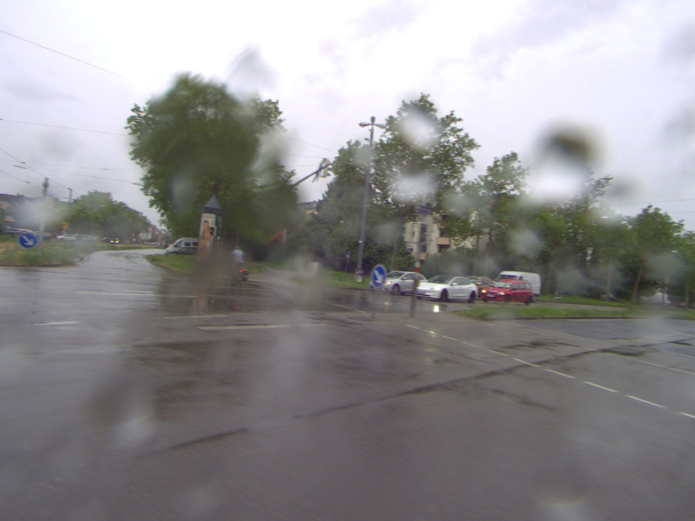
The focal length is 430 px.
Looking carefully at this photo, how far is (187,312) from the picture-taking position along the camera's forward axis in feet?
30.3

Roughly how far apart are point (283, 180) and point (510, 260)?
38.1m

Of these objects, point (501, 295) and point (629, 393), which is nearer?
point (629, 393)

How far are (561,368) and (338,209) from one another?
29176mm

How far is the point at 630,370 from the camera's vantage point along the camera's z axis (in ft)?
27.8

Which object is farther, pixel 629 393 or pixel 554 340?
pixel 554 340

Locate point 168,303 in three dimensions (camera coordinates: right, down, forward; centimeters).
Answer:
(-437, 101, 1054)

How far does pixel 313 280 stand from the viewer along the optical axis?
2870 cm

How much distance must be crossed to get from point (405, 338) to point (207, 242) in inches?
986

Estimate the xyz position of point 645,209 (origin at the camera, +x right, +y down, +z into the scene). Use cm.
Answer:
(4235, -694, 6021)

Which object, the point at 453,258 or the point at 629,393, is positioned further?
the point at 453,258

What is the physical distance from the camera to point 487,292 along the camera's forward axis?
89.5 ft

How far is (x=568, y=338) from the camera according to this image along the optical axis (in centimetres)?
1245

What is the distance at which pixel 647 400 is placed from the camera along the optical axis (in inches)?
249

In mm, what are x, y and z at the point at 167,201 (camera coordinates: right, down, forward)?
(-17281, -5444, 41664)

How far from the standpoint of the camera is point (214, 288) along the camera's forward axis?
54.6 feet

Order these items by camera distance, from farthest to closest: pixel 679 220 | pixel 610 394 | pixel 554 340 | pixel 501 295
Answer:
pixel 679 220, pixel 501 295, pixel 554 340, pixel 610 394

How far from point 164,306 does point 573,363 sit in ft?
29.3

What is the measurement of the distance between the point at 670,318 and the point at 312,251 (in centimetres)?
4183

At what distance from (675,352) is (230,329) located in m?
13.0

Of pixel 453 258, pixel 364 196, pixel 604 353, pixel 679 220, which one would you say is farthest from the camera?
pixel 679 220

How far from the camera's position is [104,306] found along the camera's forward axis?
348 inches

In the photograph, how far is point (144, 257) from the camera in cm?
4246
